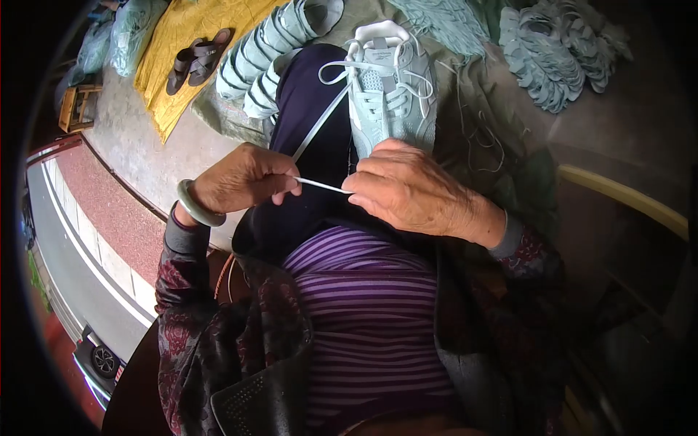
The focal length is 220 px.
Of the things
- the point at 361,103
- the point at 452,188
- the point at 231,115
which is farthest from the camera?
the point at 231,115

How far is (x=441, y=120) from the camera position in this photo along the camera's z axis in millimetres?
687

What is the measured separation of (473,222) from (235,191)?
245 mm

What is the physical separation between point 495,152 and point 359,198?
74.5cm

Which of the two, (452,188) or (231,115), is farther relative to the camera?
(231,115)

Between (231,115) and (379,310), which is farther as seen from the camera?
(231,115)

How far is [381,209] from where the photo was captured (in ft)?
0.762

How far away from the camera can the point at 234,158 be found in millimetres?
198

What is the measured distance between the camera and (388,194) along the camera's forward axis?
0.198 meters

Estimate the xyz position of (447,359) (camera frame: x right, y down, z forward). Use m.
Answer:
(0.070, 0.123, 0.152)

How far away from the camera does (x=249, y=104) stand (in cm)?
51.9

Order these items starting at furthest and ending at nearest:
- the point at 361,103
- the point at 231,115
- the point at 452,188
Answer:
1. the point at 231,115
2. the point at 361,103
3. the point at 452,188

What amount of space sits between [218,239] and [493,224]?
92.6 centimetres

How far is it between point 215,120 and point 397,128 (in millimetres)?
691

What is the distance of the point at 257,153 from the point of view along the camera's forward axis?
206mm

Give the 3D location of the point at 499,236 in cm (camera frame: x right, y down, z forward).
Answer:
(14.9, 2.4, 21.6)

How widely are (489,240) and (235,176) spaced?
0.901 ft

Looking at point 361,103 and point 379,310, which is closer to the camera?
point 379,310

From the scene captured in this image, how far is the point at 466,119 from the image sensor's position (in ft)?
2.291

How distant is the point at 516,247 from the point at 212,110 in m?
0.893

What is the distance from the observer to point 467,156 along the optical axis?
2.447 feet

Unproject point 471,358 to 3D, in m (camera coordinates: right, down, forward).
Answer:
(0.086, 0.116, 0.138)

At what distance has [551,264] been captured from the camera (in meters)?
0.225
